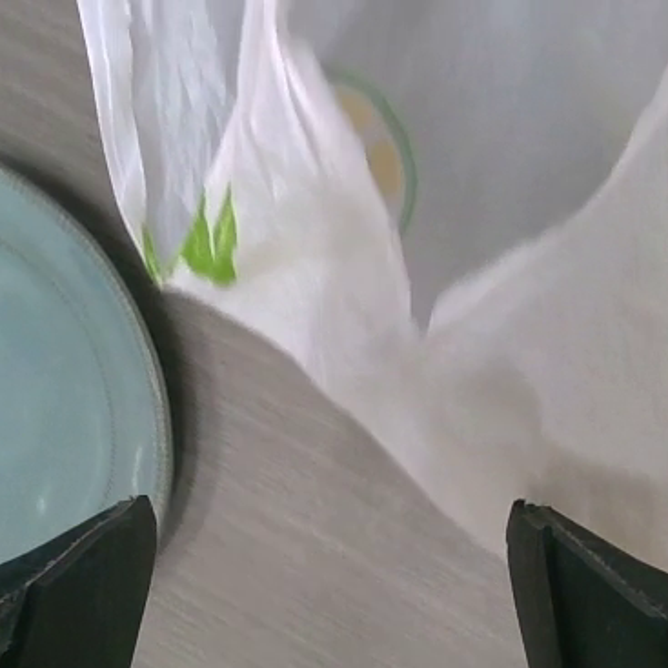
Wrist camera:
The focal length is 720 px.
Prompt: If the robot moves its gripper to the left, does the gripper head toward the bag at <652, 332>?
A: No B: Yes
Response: A

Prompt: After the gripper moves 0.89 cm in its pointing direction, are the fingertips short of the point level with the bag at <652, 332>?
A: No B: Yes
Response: B

